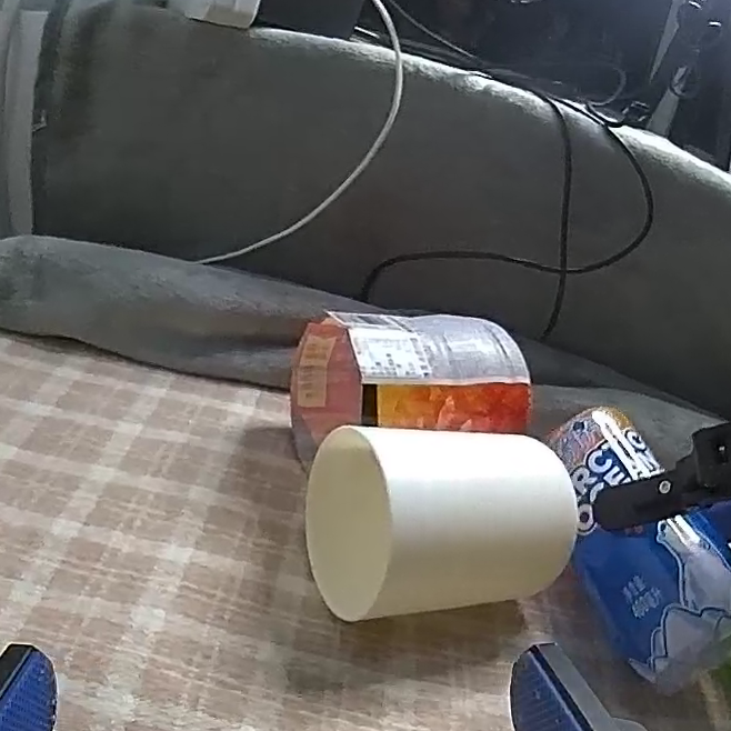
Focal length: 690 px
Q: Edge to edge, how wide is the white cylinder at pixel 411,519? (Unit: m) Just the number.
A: 0.067
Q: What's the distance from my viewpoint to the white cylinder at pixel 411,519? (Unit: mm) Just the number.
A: 227
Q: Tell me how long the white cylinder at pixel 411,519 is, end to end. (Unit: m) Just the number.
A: 0.111
